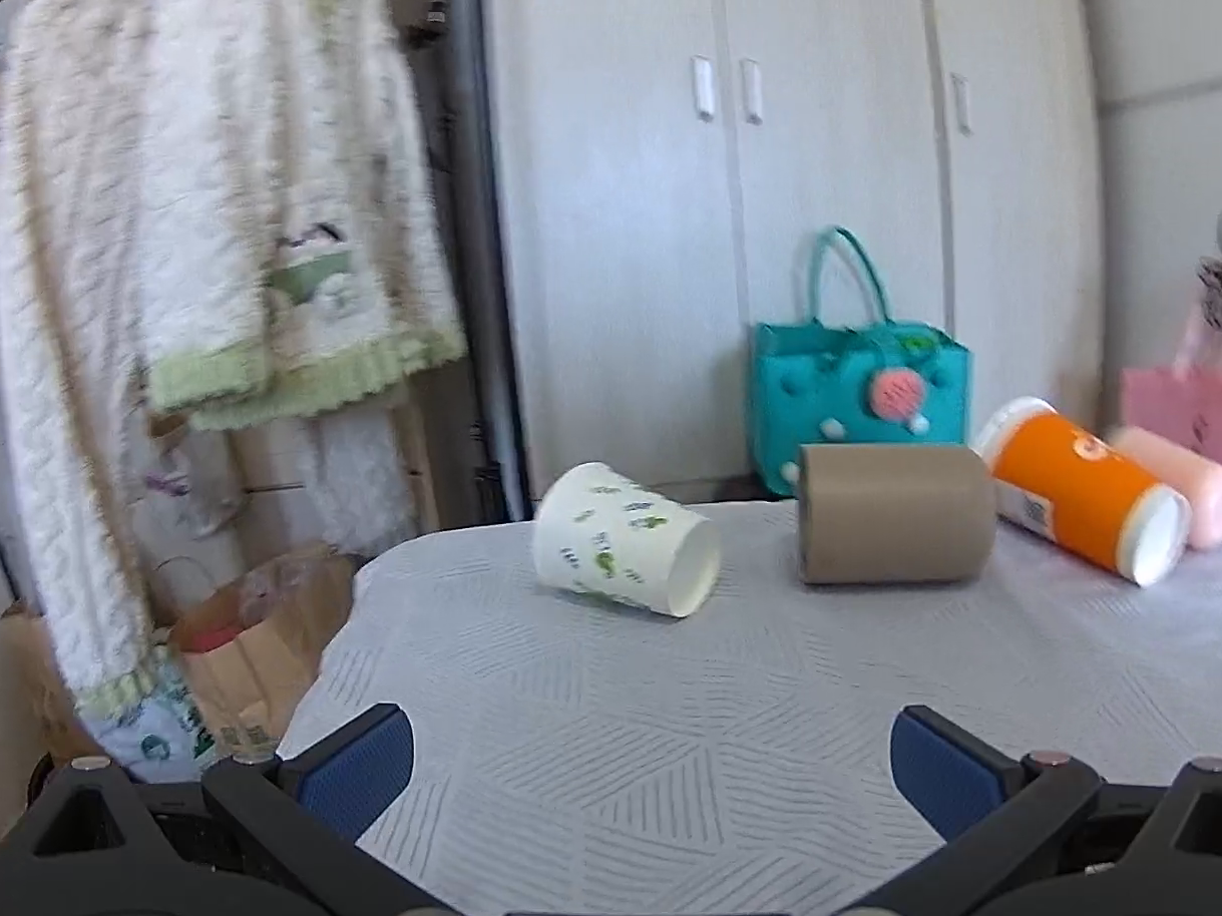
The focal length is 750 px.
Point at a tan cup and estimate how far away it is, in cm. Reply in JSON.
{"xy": [896, 517], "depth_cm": 36.7}
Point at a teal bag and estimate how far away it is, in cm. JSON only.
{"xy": [856, 400], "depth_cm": 91.9}
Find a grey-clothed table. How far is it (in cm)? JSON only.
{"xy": [736, 741], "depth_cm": 28.2}
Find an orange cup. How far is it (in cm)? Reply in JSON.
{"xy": [1082, 502], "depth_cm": 38.4}
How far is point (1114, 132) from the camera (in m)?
0.996
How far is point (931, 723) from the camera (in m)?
0.125
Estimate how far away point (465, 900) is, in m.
0.212
